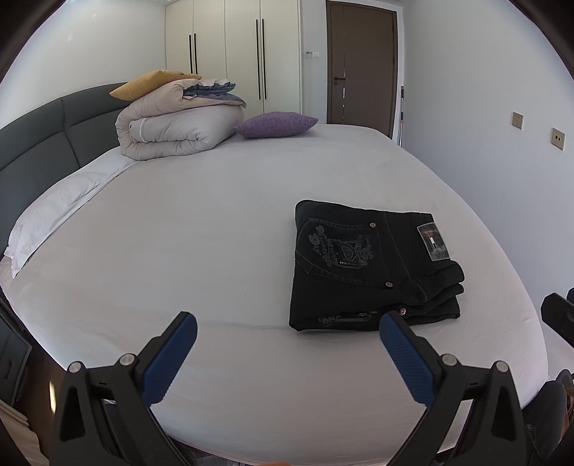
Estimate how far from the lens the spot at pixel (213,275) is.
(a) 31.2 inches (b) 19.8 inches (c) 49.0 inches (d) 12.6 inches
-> (d)
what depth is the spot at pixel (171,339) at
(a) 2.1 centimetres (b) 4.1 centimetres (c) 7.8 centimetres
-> (c)
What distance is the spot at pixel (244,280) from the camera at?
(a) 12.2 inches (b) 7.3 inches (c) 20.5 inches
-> (a)
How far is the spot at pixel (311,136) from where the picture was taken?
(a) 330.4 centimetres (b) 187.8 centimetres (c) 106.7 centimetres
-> (c)
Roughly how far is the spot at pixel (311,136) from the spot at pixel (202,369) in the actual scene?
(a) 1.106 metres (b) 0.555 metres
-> (a)
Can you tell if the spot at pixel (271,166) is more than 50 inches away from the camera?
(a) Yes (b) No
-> (b)
